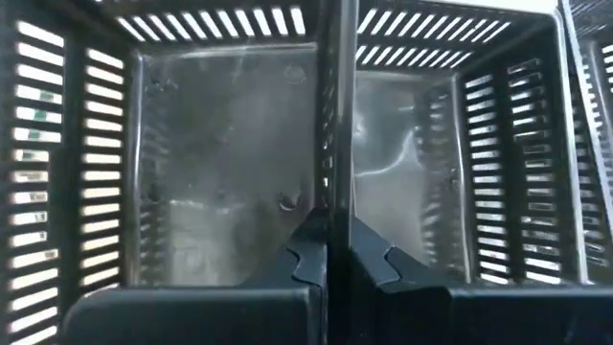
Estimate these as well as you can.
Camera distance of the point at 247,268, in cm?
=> 26.2 cm
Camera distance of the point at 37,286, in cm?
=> 18.9 cm
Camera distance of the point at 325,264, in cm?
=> 6.6 cm
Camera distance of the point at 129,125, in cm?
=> 25.7 cm
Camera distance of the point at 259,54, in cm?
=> 27.1 cm
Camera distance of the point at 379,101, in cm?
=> 28.3 cm
